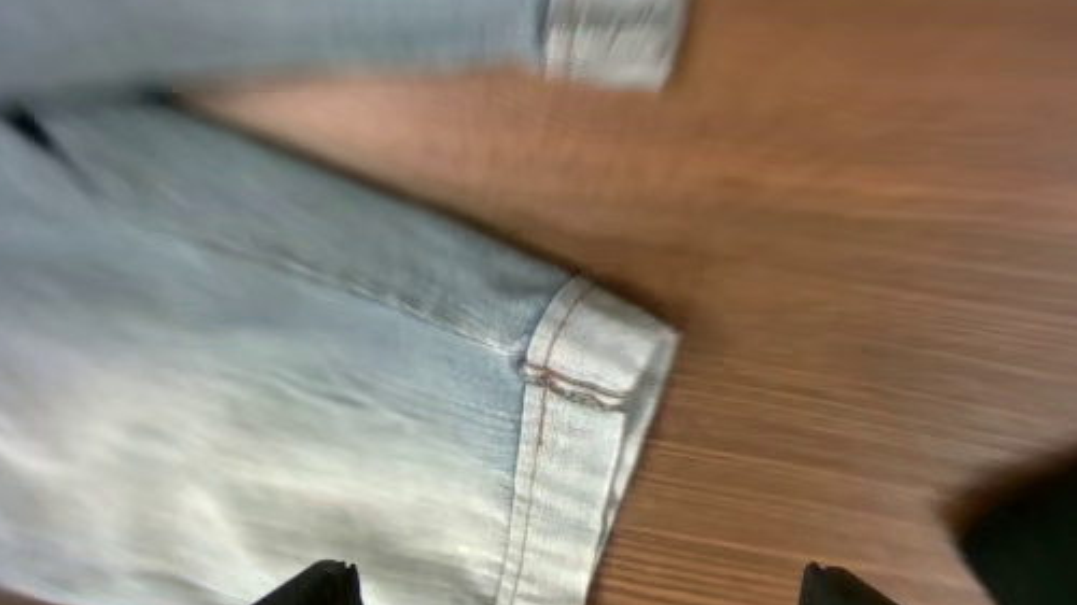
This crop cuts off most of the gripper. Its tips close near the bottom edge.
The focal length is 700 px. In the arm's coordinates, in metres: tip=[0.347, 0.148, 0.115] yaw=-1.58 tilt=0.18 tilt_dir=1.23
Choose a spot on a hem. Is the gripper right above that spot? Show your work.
Hem: at (602, 349)
Where the gripper would land: (654, 300)
Gap right in the image ~ -0.016 m
Gap up in the image ~ -0.018 m
Image right, in the arm's axes = (cos(yaw), sin(yaw)) = (cos(-1.58), sin(-1.58)) = (-0.009, -1.000)
Image up, in the arm's axes = (-sin(yaw), cos(yaw)) = (1.000, -0.009)
Move = gap right * image right + gap up * image up = -0.016 * (-0.009, -1.000) + (-0.018) * (1.000, -0.009) = (-0.018, 0.016) m
Target = tip + move = (0.347, 0.148) + (-0.018, 0.016) = (0.329, 0.164) m
Distance to move = sqrt((-0.018)**2 + 0.016**2) = 0.024 m
Lined up (within 0.02 m)? 0.024 >= 0.02, so no
